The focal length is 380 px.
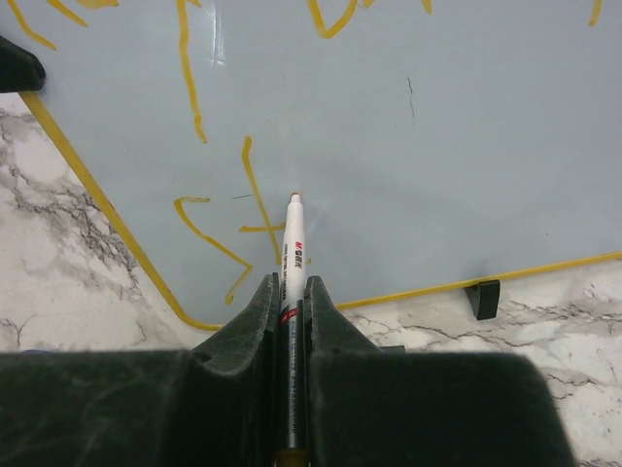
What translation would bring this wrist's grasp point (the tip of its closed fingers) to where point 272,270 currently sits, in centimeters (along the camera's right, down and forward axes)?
(-2.0, 0.2, 8.7)

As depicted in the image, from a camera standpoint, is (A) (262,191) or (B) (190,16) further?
(A) (262,191)

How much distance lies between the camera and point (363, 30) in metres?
0.15

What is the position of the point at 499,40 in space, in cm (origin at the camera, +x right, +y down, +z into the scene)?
(7.8, -8.3, 15.9)

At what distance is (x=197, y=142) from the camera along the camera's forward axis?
17.2cm

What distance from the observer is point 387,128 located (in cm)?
18.1

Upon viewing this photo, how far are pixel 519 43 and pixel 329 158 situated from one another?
95 millimetres

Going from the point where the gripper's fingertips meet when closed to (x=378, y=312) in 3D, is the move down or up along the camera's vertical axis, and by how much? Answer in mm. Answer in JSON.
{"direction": "down", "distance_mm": 36}

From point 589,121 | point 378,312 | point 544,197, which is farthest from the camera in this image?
point 378,312

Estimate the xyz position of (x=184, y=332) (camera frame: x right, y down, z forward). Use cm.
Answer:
(-9.8, 7.2, 28.7)

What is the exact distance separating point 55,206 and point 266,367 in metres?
0.36

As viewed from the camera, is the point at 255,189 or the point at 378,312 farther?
the point at 378,312

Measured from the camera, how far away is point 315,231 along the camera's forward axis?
8.59 inches

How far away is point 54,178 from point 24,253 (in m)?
0.08

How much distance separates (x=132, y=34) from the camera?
0.459 ft

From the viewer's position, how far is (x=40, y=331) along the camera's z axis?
0.990ft

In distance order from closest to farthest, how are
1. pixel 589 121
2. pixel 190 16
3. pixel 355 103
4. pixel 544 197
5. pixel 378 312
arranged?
pixel 190 16 < pixel 355 103 < pixel 589 121 < pixel 544 197 < pixel 378 312

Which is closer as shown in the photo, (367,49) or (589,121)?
(367,49)

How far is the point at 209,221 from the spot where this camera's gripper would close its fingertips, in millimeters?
78

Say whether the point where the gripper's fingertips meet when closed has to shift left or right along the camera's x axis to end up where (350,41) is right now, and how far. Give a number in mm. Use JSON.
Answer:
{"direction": "right", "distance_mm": 20}

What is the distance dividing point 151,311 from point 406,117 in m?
0.24

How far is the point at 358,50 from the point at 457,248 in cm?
14.1

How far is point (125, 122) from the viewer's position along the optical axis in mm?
161

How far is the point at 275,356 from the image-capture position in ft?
0.31

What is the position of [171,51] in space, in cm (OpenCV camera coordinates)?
(-5.5, -7.1, 14.6)

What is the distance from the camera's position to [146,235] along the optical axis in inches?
7.96
